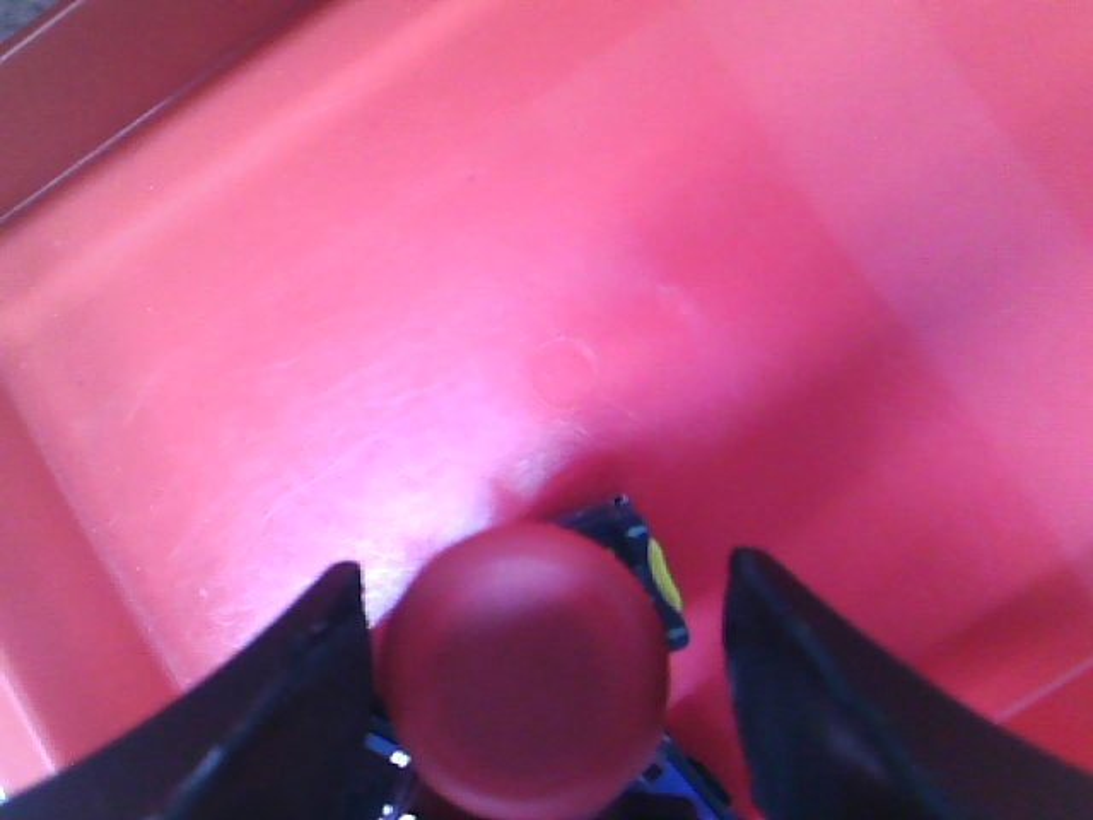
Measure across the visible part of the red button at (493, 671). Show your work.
Physical size ≈ 3.8 cm
Edges: (376, 671), (668, 671)
Size in pixels = 668 - 376 = 292 px
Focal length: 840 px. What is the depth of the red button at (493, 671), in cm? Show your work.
Distance from the camera = focal length * physical size / size in pixels = 840 * 3.8 / 292 = 10.9 cm
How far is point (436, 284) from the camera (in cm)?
19.1
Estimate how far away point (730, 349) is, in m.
0.182
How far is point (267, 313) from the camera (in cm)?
19.5
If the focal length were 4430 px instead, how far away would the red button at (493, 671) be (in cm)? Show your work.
Distance from the camera = focal length * physical size / size in pixels = 4430 * 3.8 / 292 = 57.7 cm
